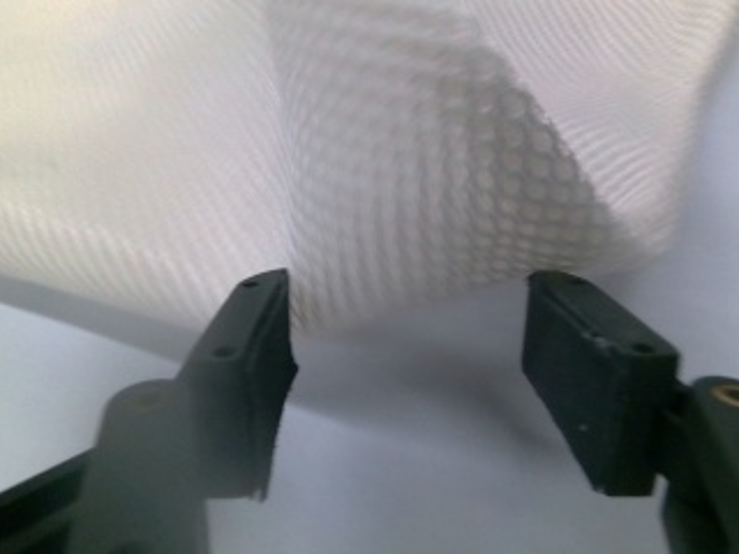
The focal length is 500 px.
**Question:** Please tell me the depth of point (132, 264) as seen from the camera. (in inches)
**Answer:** That's 6.2 inches.

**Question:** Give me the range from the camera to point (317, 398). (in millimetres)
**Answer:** Looks like 144 millimetres.

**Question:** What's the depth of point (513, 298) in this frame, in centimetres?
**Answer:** I'd estimate 14.7 centimetres.

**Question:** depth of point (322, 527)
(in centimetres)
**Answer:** The camera is 12.6 centimetres from point (322, 527).

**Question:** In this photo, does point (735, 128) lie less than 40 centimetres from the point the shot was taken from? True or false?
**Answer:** true

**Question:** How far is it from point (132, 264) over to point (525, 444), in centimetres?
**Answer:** Just about 12.8 centimetres.

